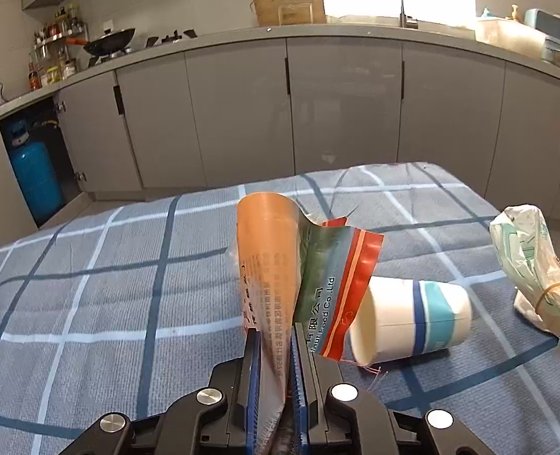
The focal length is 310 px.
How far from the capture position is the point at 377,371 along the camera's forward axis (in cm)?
21.6

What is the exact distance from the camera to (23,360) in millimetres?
218

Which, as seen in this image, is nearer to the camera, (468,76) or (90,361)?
(90,361)

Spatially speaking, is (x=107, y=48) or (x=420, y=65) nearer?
(x=420, y=65)

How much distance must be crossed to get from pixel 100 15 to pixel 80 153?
105.0 centimetres

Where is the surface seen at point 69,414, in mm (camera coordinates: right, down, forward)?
(-173, 149, 180)

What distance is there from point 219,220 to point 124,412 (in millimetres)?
265

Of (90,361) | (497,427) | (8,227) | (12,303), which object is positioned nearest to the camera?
(497,427)

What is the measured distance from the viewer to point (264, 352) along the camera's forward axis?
0.098 meters

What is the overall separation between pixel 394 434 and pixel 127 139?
1626 millimetres

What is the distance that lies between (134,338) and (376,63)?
113.9cm

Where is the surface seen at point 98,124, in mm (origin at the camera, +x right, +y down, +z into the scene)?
(-921, -550, 1369)

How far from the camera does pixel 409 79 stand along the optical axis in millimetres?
1004

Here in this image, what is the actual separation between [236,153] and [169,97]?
0.404 m

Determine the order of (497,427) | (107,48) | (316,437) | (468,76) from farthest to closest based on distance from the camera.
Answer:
(107,48) → (468,76) → (497,427) → (316,437)

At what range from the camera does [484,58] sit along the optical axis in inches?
33.93

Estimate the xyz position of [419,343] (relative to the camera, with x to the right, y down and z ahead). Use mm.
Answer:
(100, 80, 196)

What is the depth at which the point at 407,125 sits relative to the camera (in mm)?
1103

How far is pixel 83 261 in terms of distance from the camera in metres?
0.355

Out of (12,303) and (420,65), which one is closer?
(12,303)

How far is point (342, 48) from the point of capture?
1.002m

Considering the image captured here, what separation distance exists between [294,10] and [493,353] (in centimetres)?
160.1

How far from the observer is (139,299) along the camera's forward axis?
0.296 m
